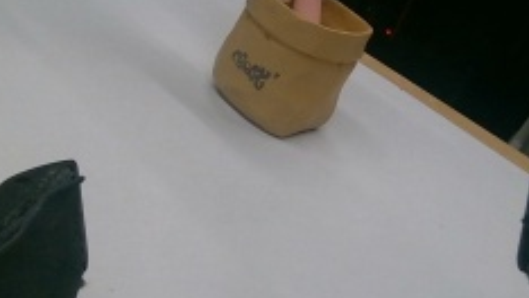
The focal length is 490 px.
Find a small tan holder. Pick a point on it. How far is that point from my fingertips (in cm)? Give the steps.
Where the fingertips would meet: pixel (300, 177), depth ≈ 11.2 cm
Small tan holder: pixel (288, 57), depth ≈ 28.3 cm
Forward = object depth - fingertip depth = 28.3 - 11.2 = 17.1 cm
Right of the fingertips ≈ 0.7 cm
Down from the fingertips ≈ -5.9 cm
Distance = √(forward² + right² + down²) = √(17.1² + 0.7² + (-5.9)²) = 18.1 cm
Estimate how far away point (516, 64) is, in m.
1.567
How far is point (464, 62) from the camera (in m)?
1.690
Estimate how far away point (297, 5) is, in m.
0.295
